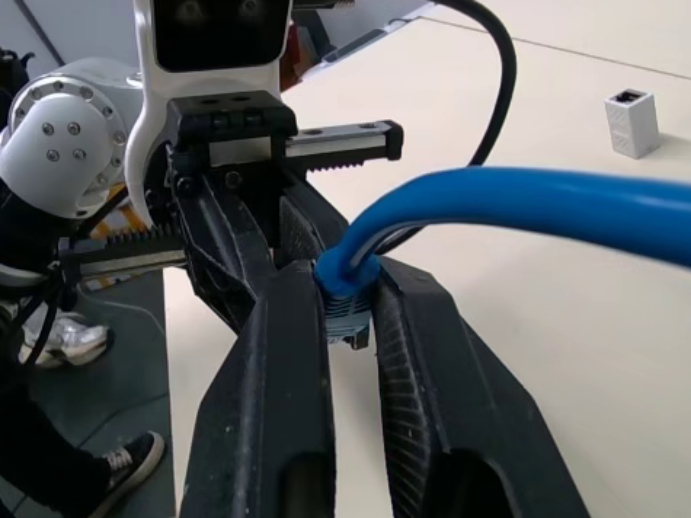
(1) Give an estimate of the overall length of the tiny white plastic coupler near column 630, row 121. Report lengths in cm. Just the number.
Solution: 4.0
